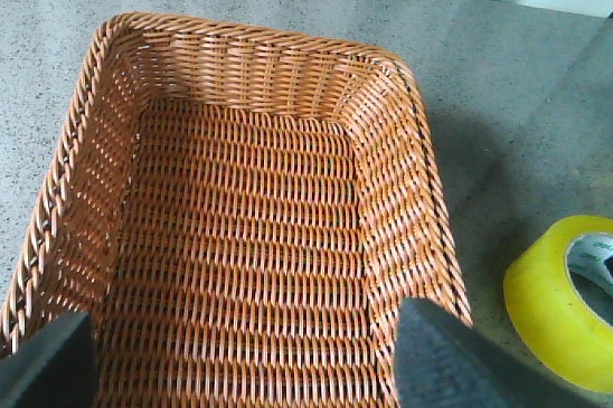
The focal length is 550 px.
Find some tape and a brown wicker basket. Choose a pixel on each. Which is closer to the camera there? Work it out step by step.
Tape: at (557, 325), depth ≈ 35.1 cm
Brown wicker basket: at (242, 216), depth ≈ 39.1 cm
Depths: 35.1 < 39.1
Answer: tape
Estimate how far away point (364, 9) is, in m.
0.601
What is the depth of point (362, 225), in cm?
40.1
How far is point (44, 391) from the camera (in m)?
0.085
